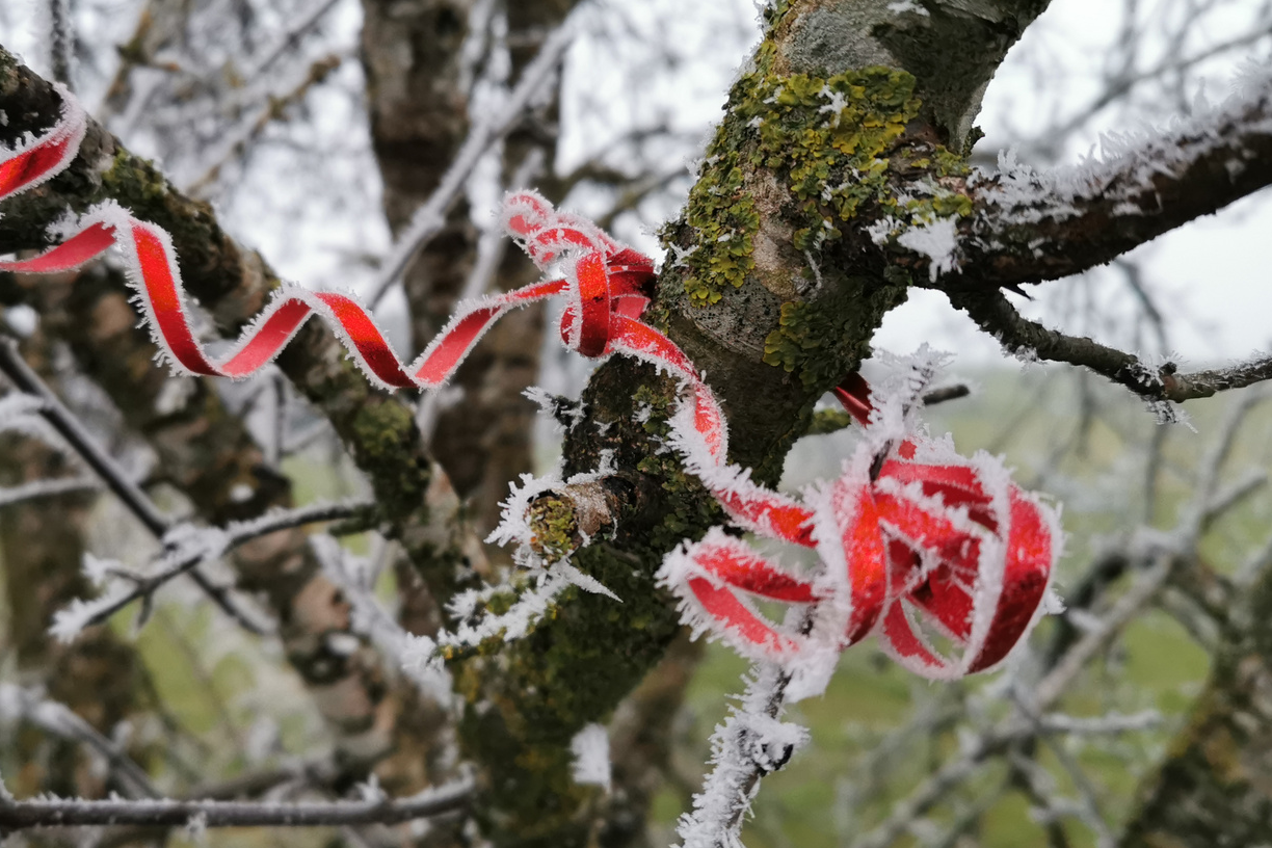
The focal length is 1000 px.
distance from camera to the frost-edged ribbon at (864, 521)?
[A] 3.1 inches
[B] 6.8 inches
B
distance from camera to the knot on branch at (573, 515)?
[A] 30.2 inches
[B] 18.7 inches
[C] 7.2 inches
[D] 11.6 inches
C
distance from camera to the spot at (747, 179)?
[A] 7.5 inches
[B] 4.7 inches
A
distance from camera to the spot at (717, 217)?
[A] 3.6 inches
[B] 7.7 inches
B
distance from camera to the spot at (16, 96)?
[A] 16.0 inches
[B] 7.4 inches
B
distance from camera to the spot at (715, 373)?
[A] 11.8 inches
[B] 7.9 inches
B
